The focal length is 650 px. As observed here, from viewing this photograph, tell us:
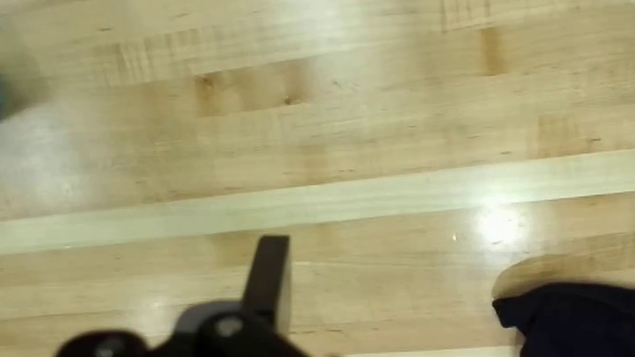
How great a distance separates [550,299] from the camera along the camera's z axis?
1.280ft

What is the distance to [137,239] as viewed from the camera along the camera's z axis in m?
0.446

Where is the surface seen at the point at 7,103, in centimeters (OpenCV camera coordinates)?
(-19.3, -4.6, 42.1)

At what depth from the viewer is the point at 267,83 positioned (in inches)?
15.00

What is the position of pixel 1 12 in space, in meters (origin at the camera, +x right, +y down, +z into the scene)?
(-0.184, -0.097, 0.395)

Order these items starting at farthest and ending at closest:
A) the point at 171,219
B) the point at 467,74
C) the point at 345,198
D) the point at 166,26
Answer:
the point at 171,219 > the point at 345,198 > the point at 166,26 > the point at 467,74

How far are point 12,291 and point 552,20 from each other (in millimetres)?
412

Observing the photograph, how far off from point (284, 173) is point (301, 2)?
0.341ft

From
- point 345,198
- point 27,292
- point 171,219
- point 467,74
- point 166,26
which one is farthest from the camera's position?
point 27,292

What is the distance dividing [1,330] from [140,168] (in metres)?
0.197

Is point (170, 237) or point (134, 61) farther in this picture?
point (170, 237)

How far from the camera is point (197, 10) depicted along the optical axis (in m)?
0.371

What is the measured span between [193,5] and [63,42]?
8.6 centimetres

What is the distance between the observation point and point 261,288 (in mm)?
129

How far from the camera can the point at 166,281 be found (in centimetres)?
45.6

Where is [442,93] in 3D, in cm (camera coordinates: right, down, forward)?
(7.0, -4.8, 36.3)

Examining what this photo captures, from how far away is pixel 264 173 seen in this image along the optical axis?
1.333 ft

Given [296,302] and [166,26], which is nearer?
[166,26]

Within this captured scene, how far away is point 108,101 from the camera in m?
0.406

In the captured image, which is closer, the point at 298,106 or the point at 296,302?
the point at 298,106

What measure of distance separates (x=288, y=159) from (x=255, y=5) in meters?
0.092

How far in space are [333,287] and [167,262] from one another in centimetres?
11.4

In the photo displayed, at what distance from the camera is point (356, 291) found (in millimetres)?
431
